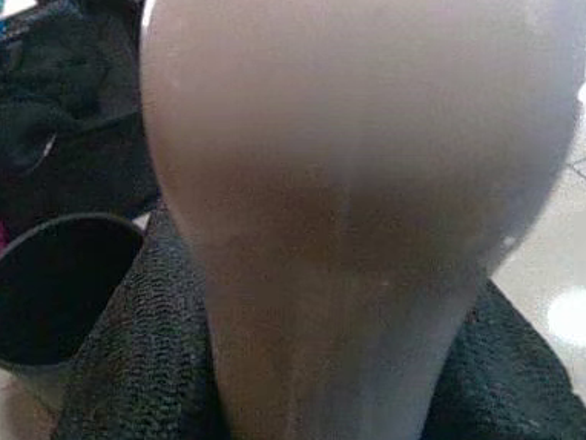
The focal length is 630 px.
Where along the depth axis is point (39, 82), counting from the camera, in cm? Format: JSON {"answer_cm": 103}
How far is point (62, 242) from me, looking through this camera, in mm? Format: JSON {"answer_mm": 883}
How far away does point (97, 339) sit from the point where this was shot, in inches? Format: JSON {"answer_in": 3}
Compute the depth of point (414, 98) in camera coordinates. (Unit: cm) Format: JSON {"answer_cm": 4}
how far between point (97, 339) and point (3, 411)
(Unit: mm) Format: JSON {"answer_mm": 1014}
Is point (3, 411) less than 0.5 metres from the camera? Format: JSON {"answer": false}
